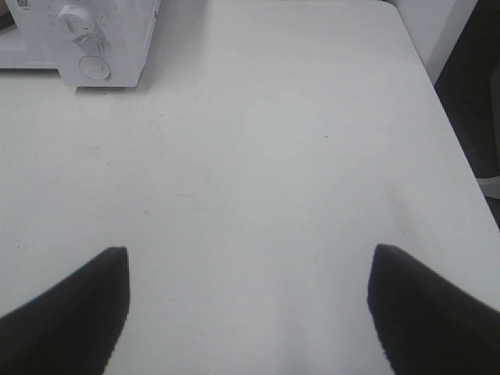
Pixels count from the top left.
**Using camera axes x right, y down, z forward, what displacement in centimeters would take the gripper's fingertips to the round button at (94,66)?**
(-18.8, -15.8, 35.5)

